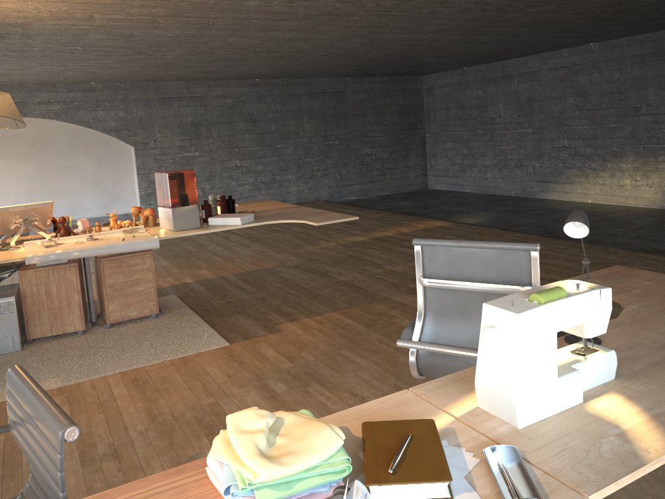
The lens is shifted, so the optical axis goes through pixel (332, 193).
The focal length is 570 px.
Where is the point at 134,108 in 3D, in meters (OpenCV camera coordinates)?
(-3.51, -1.51, 10.15)

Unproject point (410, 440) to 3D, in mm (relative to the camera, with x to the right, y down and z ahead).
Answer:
(159, 506, 1178)

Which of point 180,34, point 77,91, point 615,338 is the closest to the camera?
point 615,338

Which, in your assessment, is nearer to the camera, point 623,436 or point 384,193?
point 623,436

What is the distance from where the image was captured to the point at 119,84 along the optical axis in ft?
32.8

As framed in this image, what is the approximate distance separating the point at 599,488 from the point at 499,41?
7911 mm

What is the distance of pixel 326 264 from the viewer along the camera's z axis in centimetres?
615

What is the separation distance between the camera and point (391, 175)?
12.9m

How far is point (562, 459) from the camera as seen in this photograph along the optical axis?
115 cm

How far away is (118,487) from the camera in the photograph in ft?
3.80

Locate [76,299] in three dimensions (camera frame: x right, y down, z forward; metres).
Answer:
(-1.93, 0.80, 4.32)

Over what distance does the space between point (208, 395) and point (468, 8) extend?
4301mm

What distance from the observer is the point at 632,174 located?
350 inches

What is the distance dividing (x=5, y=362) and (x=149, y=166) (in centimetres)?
670

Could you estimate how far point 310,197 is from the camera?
11.9m

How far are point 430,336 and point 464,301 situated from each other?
0.62 ft

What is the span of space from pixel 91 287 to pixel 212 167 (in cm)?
646

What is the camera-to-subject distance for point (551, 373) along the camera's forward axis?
1.30 m

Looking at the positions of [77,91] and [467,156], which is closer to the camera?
[77,91]

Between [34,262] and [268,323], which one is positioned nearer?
[34,262]

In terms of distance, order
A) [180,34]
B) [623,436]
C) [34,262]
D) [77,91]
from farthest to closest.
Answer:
[77,91], [180,34], [34,262], [623,436]

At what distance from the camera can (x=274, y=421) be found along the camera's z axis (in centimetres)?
117

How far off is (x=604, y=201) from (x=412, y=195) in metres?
4.05
